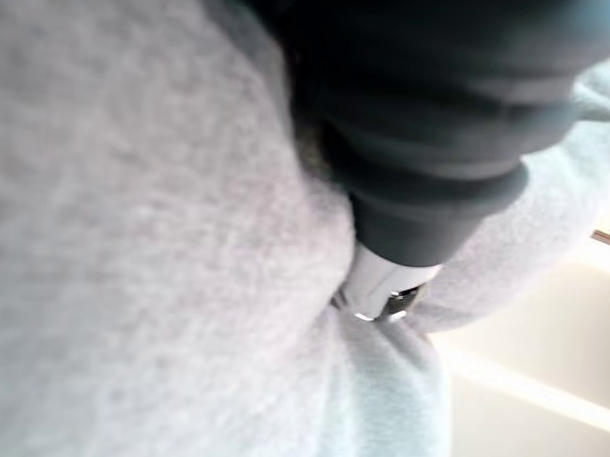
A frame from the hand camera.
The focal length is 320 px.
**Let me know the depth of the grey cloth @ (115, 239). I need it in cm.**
Roughly 4.9cm from the viewpoint.

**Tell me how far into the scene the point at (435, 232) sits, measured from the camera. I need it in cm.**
7.9cm.

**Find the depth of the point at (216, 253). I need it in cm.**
Depth: 6.0cm.

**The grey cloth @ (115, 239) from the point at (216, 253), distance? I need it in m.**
Estimated: 0.017m.

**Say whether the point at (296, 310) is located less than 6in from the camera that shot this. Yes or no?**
Yes

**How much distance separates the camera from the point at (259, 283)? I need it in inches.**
Somewhere near 2.7in.

